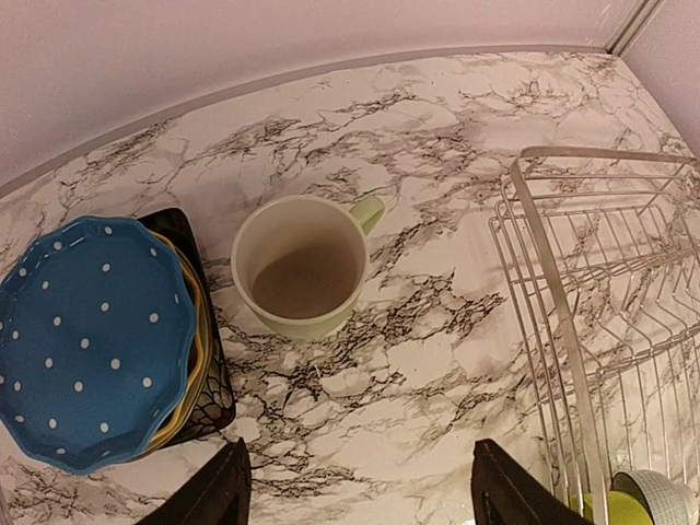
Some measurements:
Of the spot at (x=163, y=453) and the spot at (x=532, y=56), the one sitting further away is the spot at (x=532, y=56).
Seen from the camera, the spot at (x=265, y=100) lies at a depth of 37.8 cm.
The spot at (x=588, y=257) is more remote from the camera than the spot at (x=114, y=21) by 10.3 cm.
In terms of distance to the camera, between the spot at (x=523, y=84) and the spot at (x=230, y=363) the larger belongs to the spot at (x=523, y=84).
